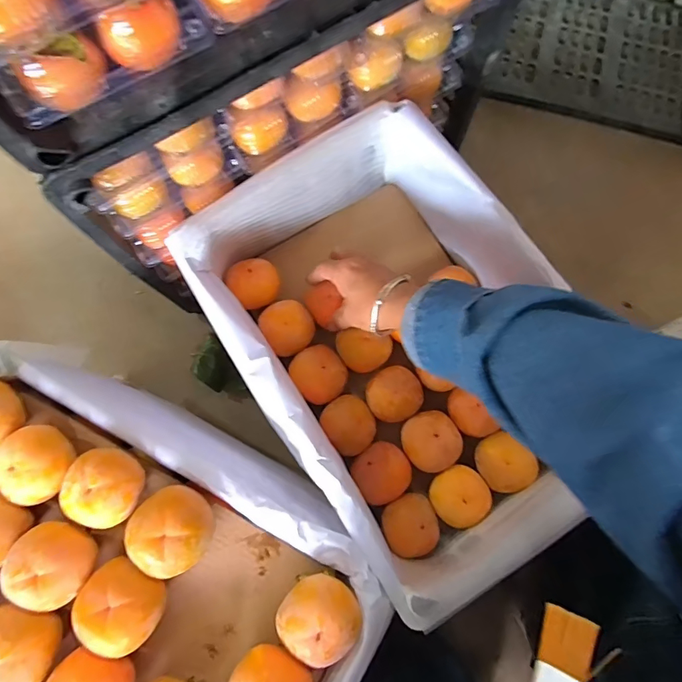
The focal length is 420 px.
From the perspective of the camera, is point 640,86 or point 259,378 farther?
point 640,86

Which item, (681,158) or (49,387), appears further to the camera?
(681,158)

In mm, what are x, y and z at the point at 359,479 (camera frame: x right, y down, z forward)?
(19, 145, 443)

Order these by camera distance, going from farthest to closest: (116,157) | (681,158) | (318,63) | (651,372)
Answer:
1. (681,158)
2. (318,63)
3. (116,157)
4. (651,372)

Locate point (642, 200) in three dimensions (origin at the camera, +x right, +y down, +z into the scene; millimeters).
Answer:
(487, -226, 684)

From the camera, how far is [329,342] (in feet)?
1.639

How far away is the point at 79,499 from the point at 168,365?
0.334 metres

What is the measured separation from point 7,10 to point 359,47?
0.882ft

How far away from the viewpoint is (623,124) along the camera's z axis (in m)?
0.680

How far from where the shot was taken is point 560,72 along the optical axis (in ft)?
2.298

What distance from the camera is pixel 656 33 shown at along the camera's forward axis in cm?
72.2

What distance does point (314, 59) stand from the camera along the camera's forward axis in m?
0.371

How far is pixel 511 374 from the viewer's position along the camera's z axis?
29.1 centimetres

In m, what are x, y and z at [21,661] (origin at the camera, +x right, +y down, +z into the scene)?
(-0.235, 0.236, 0.313)

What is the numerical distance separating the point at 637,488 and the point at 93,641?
1.243ft

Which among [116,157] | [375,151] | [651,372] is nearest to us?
[651,372]

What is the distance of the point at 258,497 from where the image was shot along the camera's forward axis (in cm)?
36.5

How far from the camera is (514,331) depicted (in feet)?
0.943

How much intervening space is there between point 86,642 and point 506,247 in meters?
0.487

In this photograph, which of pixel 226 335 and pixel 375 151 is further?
pixel 375 151

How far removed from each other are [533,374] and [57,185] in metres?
0.373

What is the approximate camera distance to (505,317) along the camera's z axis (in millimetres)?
289

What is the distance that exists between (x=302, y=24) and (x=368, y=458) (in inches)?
15.62
